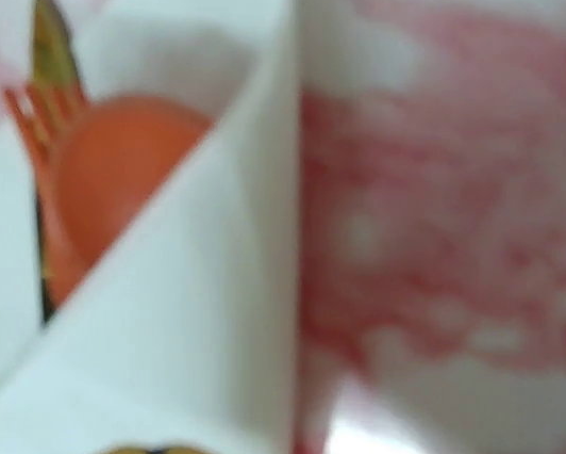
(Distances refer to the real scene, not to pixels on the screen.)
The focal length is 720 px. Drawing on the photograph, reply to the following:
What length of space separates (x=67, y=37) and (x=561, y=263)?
0.099 meters

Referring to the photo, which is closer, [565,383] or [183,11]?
[565,383]

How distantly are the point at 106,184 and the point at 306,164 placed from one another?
33 millimetres

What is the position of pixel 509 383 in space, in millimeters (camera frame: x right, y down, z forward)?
(35, 24, 101)

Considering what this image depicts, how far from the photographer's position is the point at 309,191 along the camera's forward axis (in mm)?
112

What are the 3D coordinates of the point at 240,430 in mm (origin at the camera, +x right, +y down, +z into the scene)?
(-6, 34, 117)

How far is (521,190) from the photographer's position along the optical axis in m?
0.096

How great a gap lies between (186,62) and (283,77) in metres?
0.022

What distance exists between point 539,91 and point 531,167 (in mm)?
11

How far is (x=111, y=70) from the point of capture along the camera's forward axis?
0.419ft

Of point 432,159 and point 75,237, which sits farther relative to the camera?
point 75,237

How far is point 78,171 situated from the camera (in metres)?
0.117

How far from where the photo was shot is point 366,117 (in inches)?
4.16

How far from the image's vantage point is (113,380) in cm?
12.5

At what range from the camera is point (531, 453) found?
0.329 feet

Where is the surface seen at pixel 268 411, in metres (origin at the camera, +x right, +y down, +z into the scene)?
(-0.002, 0.031, 0.115)

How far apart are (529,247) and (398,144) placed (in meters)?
0.025

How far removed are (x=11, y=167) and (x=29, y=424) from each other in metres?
0.057

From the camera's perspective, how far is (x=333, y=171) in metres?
0.110

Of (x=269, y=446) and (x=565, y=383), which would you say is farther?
(x=269, y=446)

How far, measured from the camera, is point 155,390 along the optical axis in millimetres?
121
